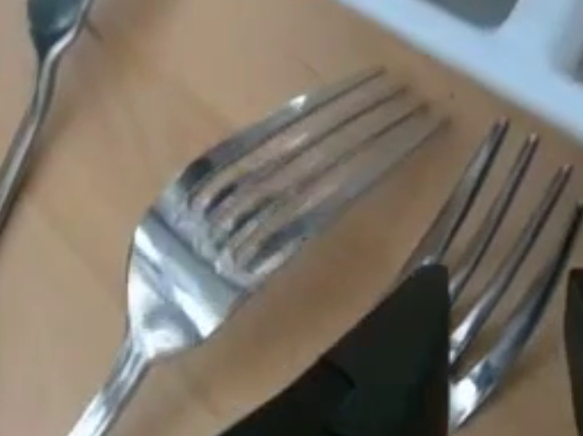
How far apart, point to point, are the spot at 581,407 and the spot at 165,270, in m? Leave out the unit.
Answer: 0.082
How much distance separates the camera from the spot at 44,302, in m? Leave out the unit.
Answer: 0.189
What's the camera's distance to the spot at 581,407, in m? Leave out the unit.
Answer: 0.093
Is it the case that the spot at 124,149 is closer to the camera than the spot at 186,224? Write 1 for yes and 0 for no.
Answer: 0
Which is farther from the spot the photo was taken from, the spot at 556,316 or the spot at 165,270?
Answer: spot at 165,270
